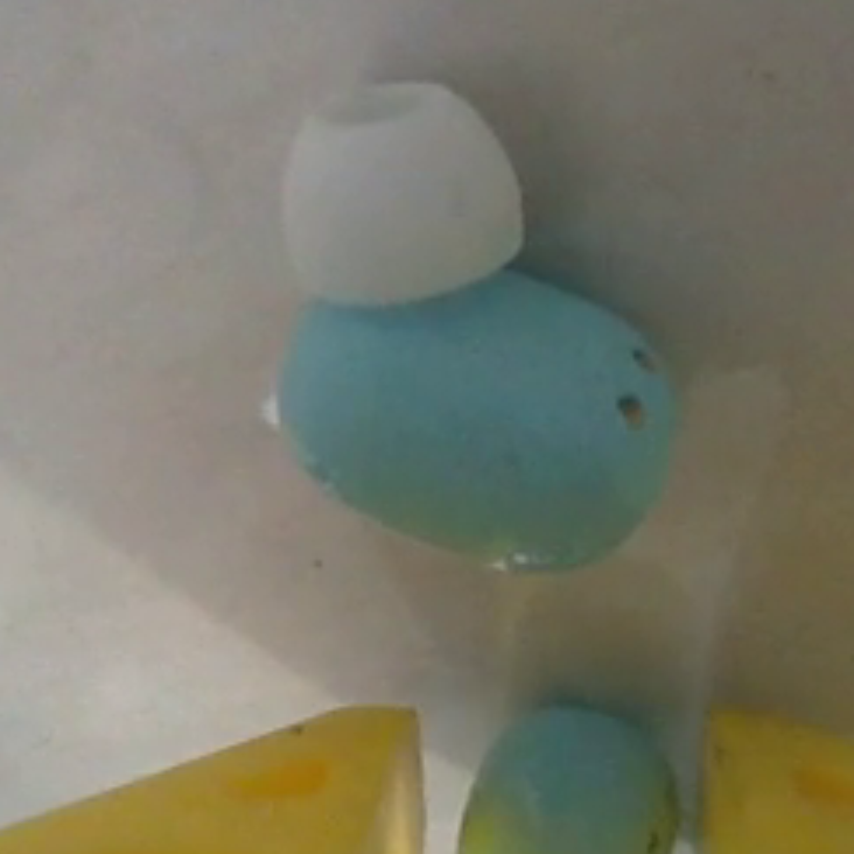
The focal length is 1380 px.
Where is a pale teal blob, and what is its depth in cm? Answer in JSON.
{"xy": [491, 421], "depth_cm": 7.0}
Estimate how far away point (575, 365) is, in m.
0.071
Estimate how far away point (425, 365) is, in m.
0.070
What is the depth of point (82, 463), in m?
0.093
